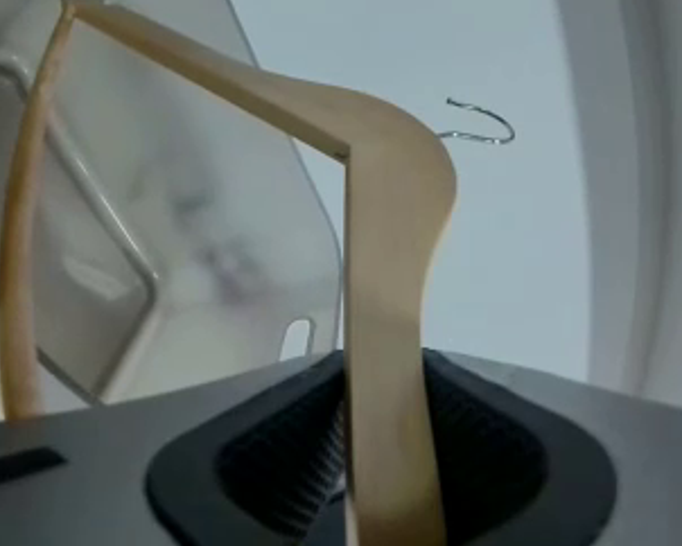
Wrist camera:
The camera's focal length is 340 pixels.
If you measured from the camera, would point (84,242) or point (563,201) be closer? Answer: Point (84,242).
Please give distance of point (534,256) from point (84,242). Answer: Around 24.6 in.
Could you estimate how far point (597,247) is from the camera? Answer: Around 19.3 in.
